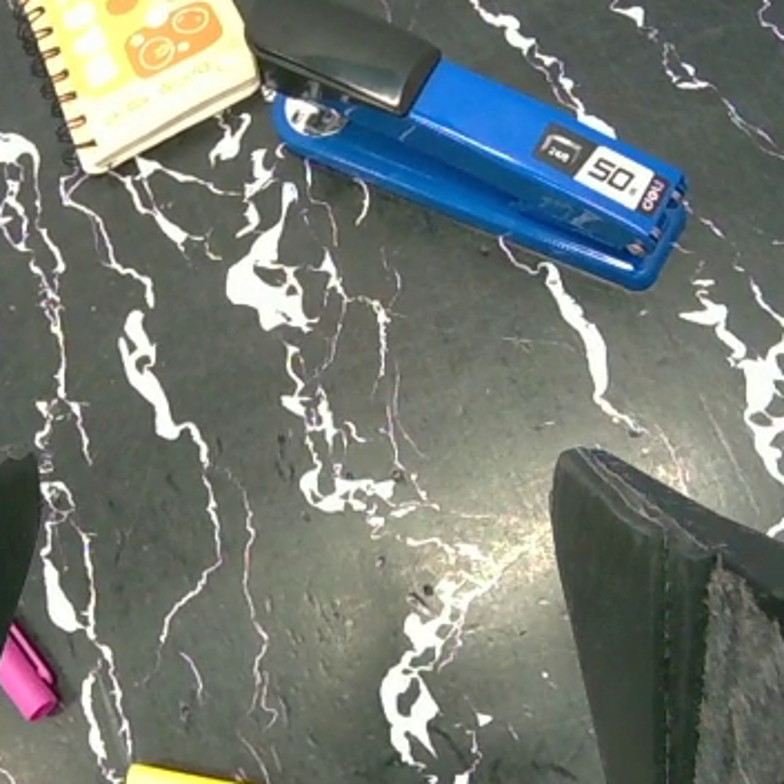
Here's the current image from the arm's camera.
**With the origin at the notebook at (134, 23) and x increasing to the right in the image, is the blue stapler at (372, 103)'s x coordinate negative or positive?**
positive

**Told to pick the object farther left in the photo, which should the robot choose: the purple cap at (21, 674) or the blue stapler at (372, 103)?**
the purple cap

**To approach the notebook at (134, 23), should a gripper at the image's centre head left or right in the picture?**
left

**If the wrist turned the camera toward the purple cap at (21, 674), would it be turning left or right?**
left

